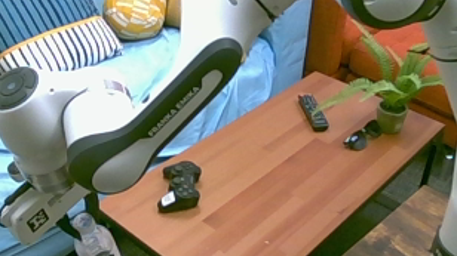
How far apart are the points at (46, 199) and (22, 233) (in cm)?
5.8
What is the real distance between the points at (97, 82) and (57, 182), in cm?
16.0
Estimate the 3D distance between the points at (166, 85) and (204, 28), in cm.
7.7
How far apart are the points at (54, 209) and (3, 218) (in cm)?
7.7
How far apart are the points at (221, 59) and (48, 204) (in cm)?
36.5
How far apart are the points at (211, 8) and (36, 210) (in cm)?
39.8
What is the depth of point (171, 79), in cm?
68.0
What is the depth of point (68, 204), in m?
0.895
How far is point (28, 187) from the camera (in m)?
0.827
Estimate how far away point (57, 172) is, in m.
0.801
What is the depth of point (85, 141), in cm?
70.1
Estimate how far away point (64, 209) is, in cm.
89.1
